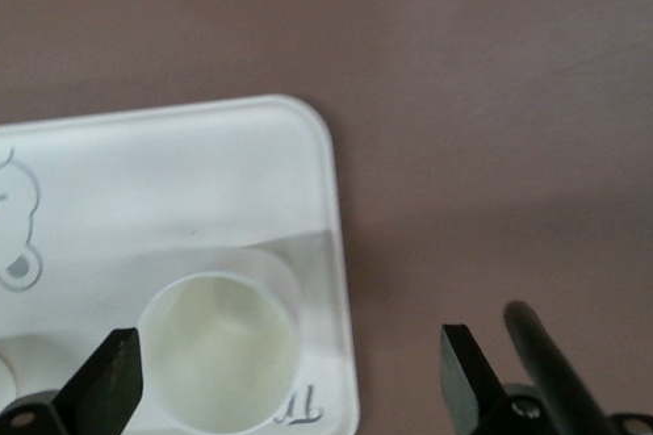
If the hand keeps moving straight where it points, how far until the fingertips are level with the tray at (88, 210)? Tell me briefly. -> 0.148 m ahead.
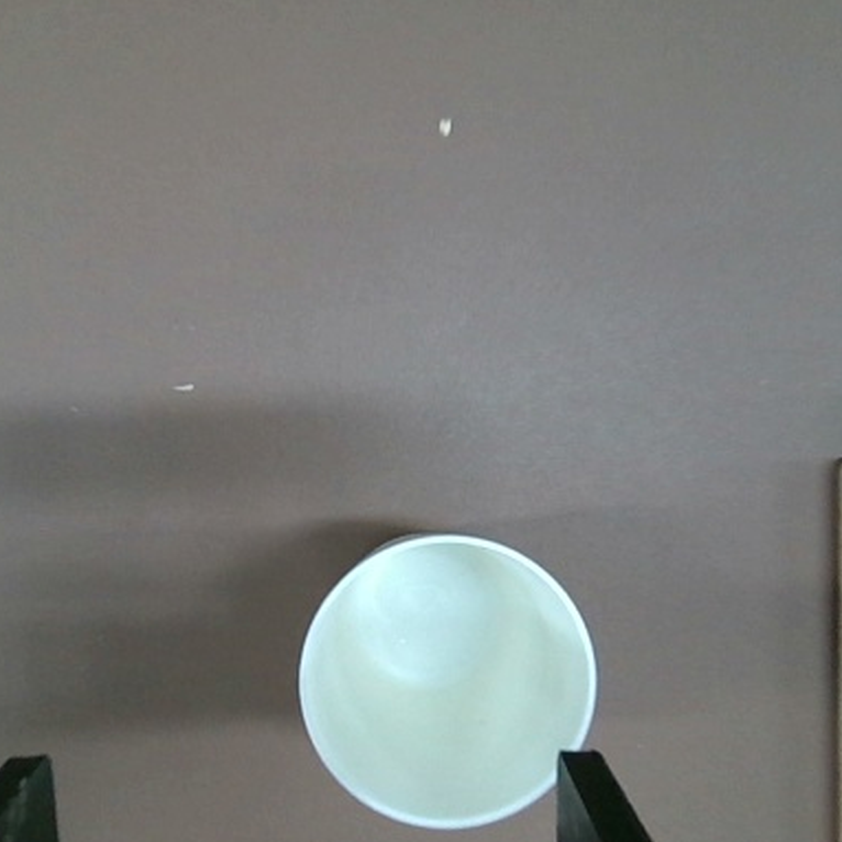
If the hand keeps moving straight where it points, how far until the fingertips are level with the cup at (447, 673)? Tell me briefly. -> 0.121 m ahead.
